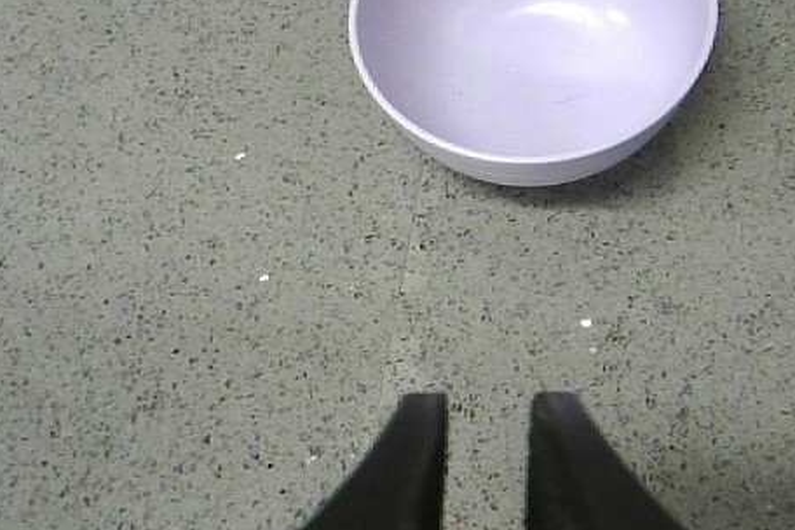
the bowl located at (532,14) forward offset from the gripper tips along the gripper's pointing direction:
10.7 in
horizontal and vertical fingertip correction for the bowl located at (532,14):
0.9 in to the right and 1.2 in up
